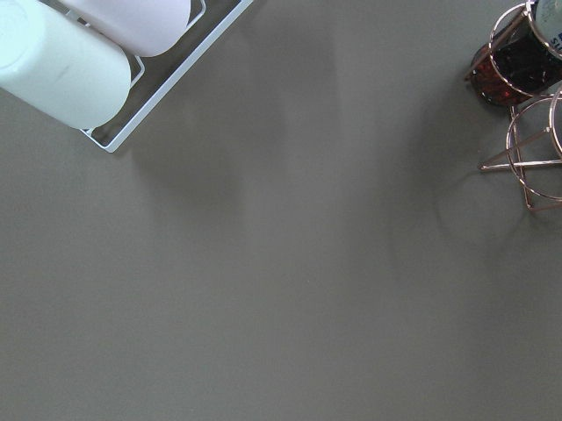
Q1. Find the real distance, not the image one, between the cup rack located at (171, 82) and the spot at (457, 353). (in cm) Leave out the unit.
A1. 36.8

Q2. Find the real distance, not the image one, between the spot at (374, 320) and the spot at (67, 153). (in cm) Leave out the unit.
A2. 33.1

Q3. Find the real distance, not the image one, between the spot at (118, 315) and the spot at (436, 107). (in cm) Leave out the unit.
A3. 35.9

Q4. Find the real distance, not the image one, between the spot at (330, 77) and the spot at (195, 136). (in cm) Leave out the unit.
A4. 14.4

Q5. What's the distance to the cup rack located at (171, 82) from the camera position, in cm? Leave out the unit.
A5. 39.9

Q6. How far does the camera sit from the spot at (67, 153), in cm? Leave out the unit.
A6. 39.6

